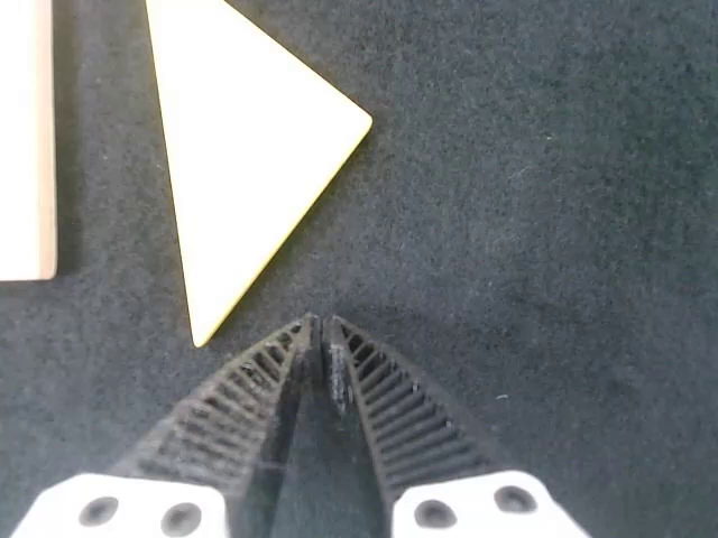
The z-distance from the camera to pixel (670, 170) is 15.8 cm.
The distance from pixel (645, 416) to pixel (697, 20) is 12.4 cm.
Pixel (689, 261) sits 15.9 cm from the camera.
